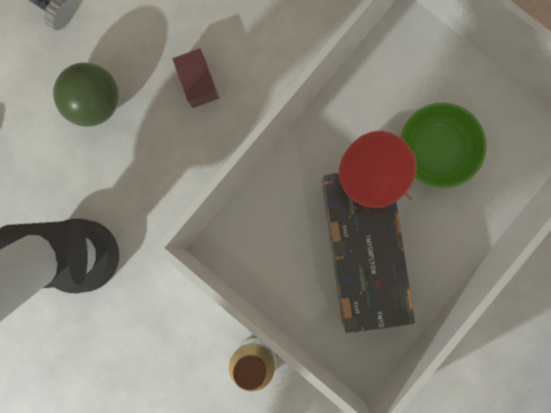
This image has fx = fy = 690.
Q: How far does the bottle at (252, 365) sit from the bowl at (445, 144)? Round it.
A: approx. 31 cm
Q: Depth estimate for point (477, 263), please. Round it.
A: approx. 73 cm
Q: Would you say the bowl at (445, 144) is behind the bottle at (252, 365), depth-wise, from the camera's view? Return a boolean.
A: true
